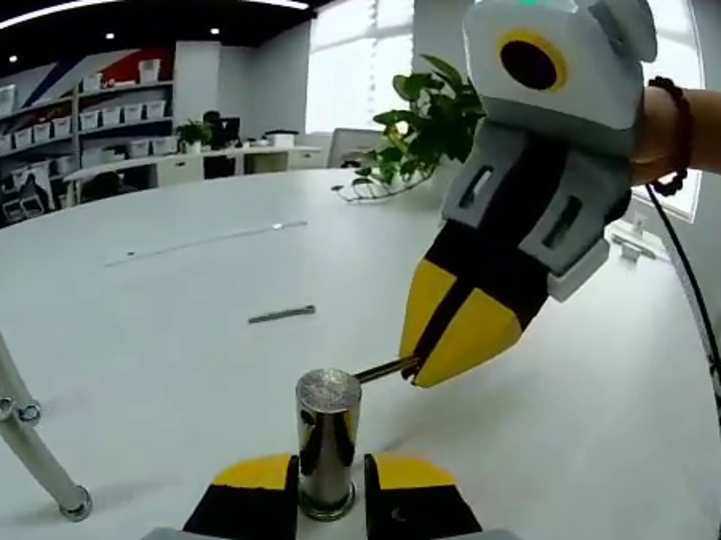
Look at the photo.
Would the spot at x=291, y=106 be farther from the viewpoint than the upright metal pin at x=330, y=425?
Yes.
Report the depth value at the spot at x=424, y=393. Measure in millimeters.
186 mm.
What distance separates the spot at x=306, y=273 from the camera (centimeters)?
32.6 cm.
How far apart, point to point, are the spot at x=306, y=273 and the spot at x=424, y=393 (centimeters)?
18.0 cm.
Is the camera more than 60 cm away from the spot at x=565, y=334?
No.
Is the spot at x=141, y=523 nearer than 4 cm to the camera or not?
No.
